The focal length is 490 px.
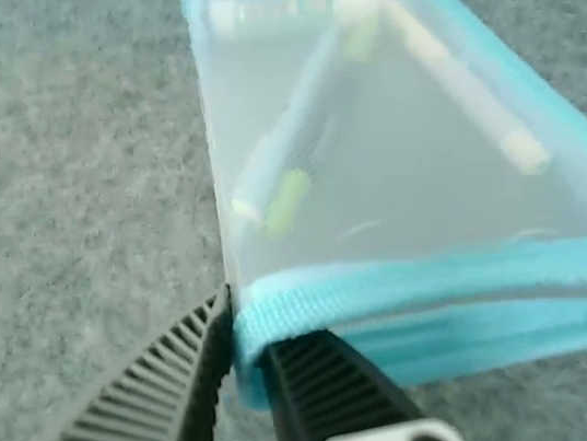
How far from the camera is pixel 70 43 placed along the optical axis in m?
0.23

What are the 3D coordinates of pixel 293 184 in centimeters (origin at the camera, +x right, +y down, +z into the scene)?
(0.0, -1.4, 19.2)

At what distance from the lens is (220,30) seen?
0.22 m

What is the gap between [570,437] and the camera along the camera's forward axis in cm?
16.5

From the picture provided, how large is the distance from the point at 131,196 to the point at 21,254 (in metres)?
0.05

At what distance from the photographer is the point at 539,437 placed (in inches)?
6.54

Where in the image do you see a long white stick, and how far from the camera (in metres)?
[466, 88], 0.200 metres

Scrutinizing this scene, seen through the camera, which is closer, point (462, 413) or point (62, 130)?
point (462, 413)

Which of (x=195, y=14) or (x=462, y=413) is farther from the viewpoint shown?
(x=195, y=14)

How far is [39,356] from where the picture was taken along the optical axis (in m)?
0.19

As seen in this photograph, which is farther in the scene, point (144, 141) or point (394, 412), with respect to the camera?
point (144, 141)

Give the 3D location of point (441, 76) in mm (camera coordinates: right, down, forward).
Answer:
(61, -59, 204)

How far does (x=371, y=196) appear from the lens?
0.610ft

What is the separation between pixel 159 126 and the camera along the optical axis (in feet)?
0.71

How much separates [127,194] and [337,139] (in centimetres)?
9.0

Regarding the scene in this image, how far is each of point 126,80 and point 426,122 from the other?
0.442 feet

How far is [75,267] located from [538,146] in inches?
7.30

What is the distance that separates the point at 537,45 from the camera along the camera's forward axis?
0.699 ft
